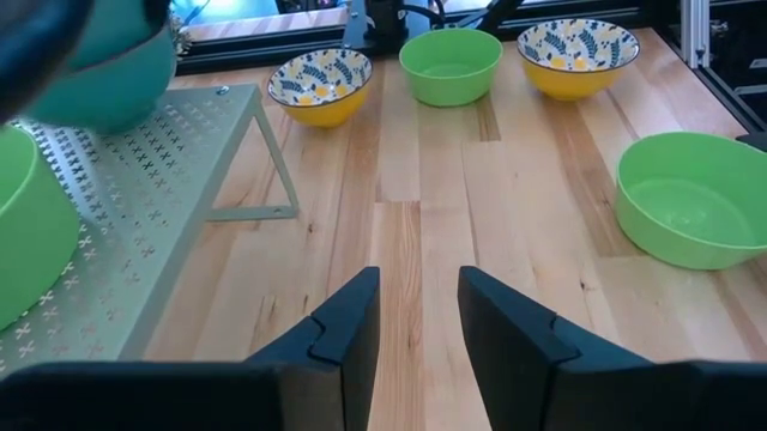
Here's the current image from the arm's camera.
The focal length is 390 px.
### To steer the gripper away from the teal-bottomed bowl at column 100, row 99, which vertical direction in the image is correct?
A: up B: down
B

### Which side of the plain green bowl at column 38, row 213 are the gripper jaws on in the image, right or left?
A: right B: left
A

### Which way along the left-right axis of the frame is the teal-bottomed bowl at column 100, row 99 from the hand?
A: right B: left
B

